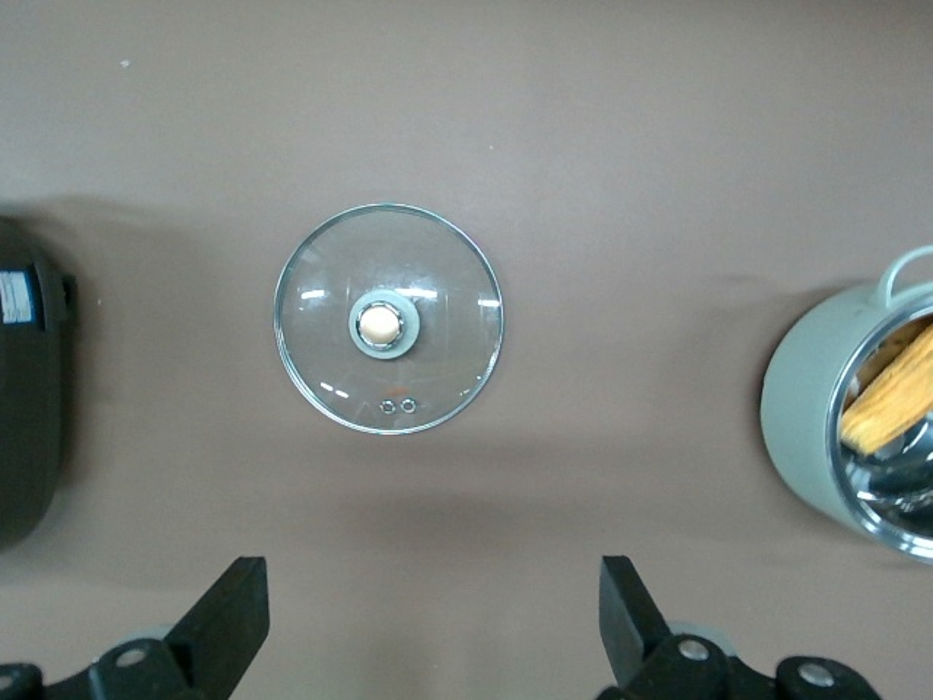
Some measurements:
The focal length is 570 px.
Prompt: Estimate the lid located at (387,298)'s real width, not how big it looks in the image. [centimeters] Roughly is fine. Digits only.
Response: 24

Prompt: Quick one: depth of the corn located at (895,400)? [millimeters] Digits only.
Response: 512

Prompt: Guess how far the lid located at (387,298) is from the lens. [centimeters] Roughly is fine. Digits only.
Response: 56

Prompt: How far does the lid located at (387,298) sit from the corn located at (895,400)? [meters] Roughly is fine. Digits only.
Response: 0.48

